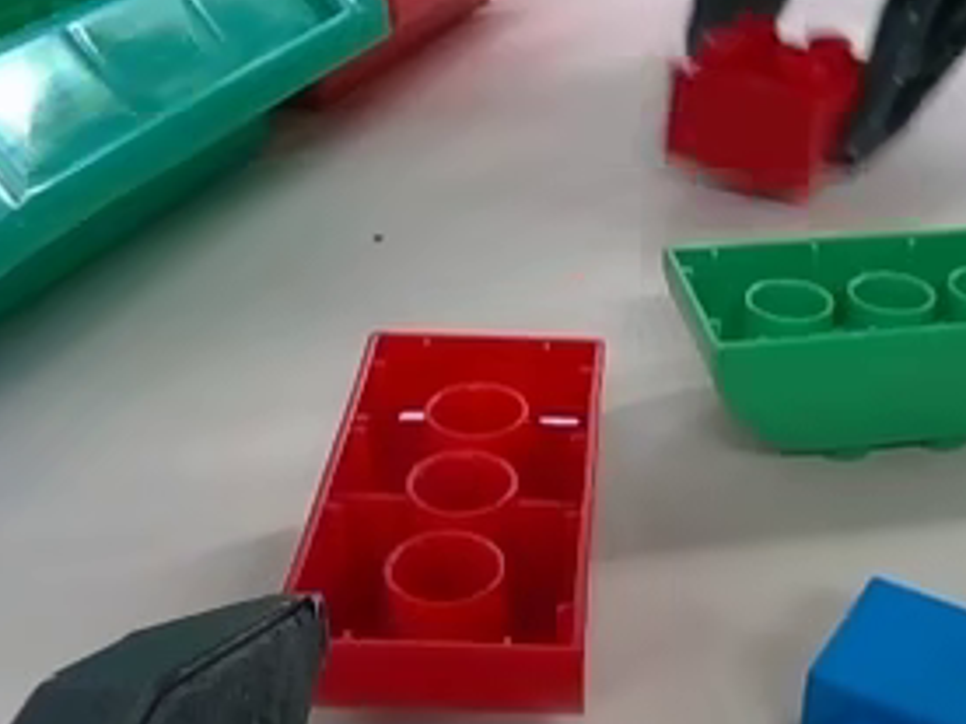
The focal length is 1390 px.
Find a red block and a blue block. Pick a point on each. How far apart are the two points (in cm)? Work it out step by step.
Red block: pixel (442, 550), depth ≈ 15.2 cm
Blue block: pixel (957, 718), depth ≈ 14.3 cm
Offset across the image ≈ 5.8 cm
Depth offset = 15.2 - 14.3 = 0.9 cm
Total distance = √(offset across the image² + depth offset²) = √(5.8² + 0.9²) = 5.9 cm
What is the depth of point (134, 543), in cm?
18.6
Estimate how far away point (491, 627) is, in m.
0.148
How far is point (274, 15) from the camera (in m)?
0.253
